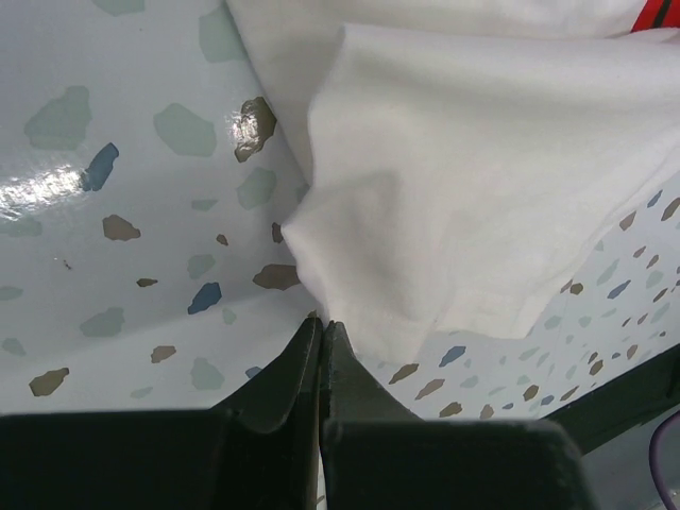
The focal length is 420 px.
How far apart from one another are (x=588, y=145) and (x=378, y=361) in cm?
13.7

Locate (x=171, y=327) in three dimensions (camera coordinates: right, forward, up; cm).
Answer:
(-6.6, 15.6, -2.6)

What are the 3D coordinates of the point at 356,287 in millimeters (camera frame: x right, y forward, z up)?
(3, 145, -10)

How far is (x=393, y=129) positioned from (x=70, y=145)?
0.295ft

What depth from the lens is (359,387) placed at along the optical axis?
86 mm

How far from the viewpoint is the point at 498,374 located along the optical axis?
0.908ft

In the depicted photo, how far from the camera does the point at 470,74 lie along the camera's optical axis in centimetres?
11.3

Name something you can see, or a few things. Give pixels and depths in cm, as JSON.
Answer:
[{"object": "white cloth", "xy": [478, 191], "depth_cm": 15.3}]

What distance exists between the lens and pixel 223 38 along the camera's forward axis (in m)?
0.113

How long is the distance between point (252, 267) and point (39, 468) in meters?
0.127

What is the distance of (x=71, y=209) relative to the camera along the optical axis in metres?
0.121

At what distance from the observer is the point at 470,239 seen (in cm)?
16.7

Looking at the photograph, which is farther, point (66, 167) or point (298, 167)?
point (298, 167)

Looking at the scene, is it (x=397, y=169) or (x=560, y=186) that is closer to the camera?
(x=397, y=169)

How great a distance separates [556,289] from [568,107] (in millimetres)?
118

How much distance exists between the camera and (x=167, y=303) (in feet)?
0.490

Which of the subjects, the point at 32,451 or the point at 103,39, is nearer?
the point at 32,451

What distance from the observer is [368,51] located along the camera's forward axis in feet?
0.329
